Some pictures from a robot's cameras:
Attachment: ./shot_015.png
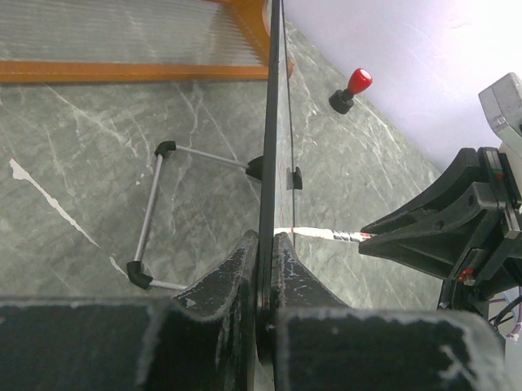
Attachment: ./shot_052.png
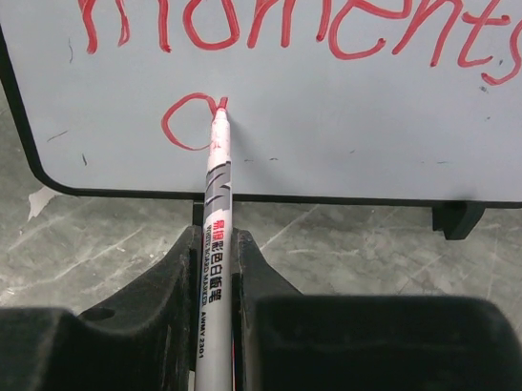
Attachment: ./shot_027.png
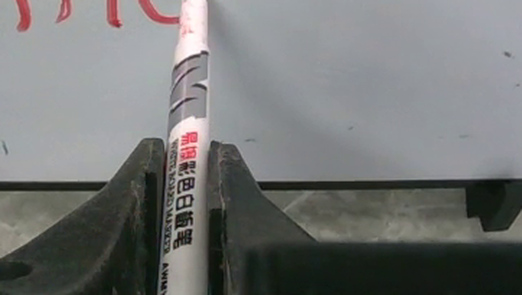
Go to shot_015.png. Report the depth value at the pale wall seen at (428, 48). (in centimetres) 66.0 centimetres.
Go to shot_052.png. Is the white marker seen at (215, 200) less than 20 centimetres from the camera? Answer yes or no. Yes.
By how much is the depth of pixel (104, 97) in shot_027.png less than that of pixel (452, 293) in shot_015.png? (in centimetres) 25.9 centimetres.
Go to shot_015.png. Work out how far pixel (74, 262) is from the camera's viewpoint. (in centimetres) 27.7 centimetres.
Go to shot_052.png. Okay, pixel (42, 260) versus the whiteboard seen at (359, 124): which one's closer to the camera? The whiteboard seen at (359, 124).
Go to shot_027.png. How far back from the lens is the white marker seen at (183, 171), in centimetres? 13.9 centimetres.
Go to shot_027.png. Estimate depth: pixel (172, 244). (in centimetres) 12.5 centimetres.
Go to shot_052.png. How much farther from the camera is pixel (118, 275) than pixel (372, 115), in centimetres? 4.1 centimetres.
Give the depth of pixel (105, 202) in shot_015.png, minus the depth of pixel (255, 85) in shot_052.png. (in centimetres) 14.3 centimetres.
